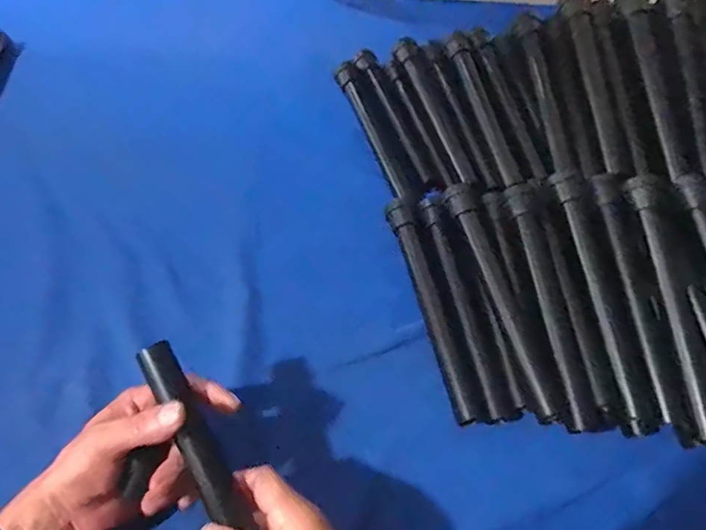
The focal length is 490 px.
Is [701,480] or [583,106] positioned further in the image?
[583,106]

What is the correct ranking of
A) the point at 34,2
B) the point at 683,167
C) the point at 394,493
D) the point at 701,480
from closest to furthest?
the point at 394,493 < the point at 701,480 < the point at 683,167 < the point at 34,2

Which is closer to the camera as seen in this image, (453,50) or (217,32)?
(453,50)

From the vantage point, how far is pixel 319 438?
431 mm

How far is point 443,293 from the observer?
0.52 meters

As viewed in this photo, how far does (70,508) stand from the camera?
0.31 m

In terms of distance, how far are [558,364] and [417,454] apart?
153mm

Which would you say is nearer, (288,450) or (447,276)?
(288,450)

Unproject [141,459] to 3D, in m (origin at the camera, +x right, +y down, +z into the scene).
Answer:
(-0.149, 0.137, 0.334)

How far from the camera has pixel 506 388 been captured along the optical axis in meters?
0.47

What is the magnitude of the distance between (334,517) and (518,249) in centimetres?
31.2

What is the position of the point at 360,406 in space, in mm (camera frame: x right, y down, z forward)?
(6, 129, 453)

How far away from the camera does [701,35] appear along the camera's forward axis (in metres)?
0.60

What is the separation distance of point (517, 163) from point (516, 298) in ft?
0.55

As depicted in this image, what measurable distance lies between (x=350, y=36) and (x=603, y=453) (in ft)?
2.65

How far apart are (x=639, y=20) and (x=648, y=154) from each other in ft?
0.61

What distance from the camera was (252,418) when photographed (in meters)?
0.42

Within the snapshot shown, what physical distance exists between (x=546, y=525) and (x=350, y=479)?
16.1 centimetres

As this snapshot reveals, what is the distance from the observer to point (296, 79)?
918 mm

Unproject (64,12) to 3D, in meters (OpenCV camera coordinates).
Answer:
(-0.494, -0.432, 0.803)

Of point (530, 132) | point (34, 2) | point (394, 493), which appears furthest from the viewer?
point (34, 2)

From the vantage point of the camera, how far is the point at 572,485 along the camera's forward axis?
441 mm

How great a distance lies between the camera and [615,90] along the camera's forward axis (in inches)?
22.72
